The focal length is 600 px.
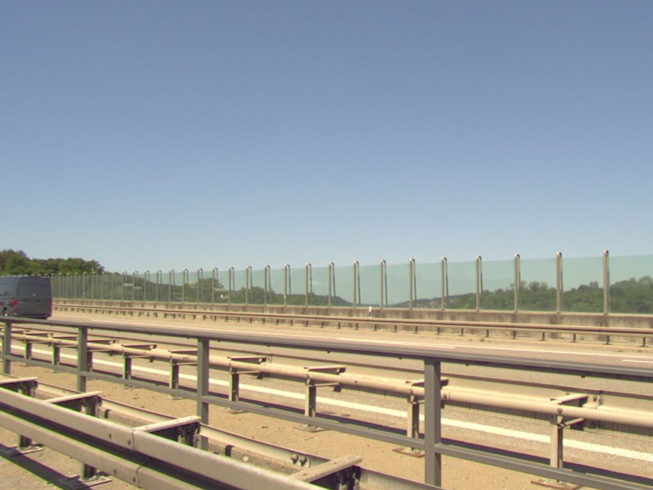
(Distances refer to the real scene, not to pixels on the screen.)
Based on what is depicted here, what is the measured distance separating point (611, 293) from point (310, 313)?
17.6 m

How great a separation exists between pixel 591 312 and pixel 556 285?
72.3 inches

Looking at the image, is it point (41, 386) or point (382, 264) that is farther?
point (382, 264)

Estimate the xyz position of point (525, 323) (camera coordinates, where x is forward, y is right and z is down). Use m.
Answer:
(24.88, 8.51, 3.26)

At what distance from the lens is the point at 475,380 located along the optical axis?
10935mm

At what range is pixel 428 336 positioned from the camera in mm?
26849

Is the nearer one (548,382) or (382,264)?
(548,382)

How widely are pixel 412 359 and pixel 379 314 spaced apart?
1534 cm

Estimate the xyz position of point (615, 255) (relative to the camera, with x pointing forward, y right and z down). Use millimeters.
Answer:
(22725, 11423, 367)

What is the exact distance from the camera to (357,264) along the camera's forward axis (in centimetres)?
3285

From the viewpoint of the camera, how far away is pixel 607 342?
72.1 ft

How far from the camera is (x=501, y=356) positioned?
17.0 meters

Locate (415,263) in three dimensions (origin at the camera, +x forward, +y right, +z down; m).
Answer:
(29.87, 4.47, 0.92)

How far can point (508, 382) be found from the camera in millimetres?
10735

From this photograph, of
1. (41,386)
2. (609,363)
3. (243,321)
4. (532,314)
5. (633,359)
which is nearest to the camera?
(41,386)

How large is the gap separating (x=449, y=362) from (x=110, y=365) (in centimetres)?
776

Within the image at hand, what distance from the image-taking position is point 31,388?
8744 mm

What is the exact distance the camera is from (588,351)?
65.2 ft

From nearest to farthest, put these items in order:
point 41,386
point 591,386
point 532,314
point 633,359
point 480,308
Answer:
point 41,386
point 591,386
point 633,359
point 532,314
point 480,308

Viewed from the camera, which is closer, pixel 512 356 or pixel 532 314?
pixel 512 356

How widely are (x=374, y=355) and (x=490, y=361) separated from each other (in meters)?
3.28

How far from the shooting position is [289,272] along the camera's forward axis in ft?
122

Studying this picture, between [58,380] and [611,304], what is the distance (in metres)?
19.6
